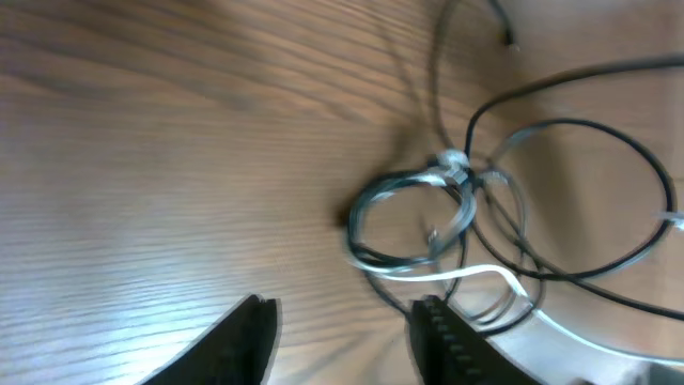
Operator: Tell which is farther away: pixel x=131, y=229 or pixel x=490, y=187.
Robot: pixel x=490, y=187
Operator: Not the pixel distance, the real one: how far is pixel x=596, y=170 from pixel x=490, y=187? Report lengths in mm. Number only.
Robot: 290
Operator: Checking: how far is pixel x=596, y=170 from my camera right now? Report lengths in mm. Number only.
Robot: 551
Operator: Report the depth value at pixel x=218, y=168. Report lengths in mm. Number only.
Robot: 224
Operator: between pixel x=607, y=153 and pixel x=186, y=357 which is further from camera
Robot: pixel x=607, y=153
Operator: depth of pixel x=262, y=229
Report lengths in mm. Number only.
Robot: 244
